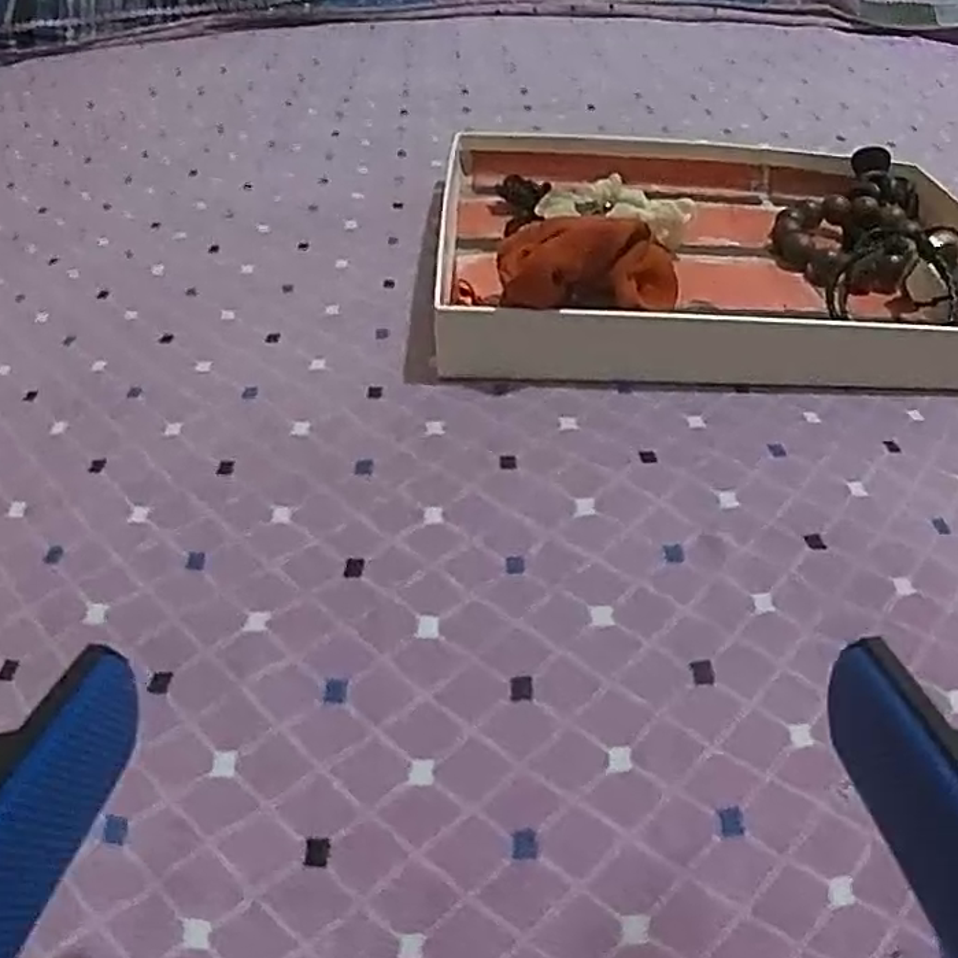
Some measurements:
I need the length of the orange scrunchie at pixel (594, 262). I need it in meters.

Around 0.075 meters

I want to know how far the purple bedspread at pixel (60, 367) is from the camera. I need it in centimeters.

Around 37.0 centimeters

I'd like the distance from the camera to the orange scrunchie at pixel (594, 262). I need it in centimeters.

Around 33.7 centimeters

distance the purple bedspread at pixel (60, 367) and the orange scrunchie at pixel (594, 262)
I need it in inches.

Around 9.9 inches

